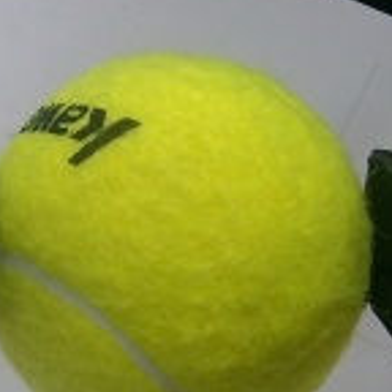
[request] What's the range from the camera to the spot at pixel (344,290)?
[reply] Looking through the camera, the spot at pixel (344,290) is about 3.1 inches away.
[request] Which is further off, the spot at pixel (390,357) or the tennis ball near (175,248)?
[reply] For the spot at pixel (390,357) versus the tennis ball near (175,248), the deeper object is the spot at pixel (390,357).
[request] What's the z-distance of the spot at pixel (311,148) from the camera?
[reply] From where the picture was taken, the spot at pixel (311,148) is about 3.1 inches away.
